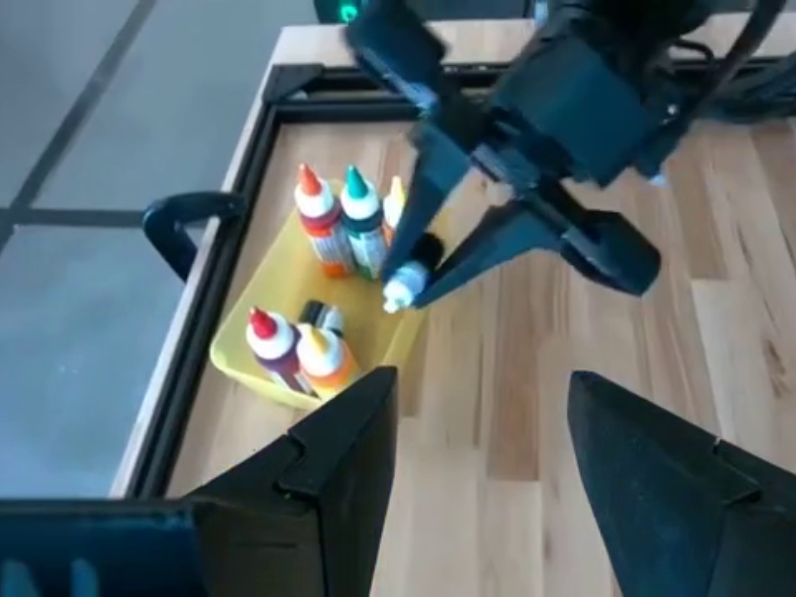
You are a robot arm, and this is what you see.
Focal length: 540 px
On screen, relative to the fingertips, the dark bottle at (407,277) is higher.
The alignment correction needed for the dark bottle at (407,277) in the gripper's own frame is 1.2 inches left and 0.9 inches down.
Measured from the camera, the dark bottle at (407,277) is 10.6 inches away.
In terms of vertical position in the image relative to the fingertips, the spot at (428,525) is further down.
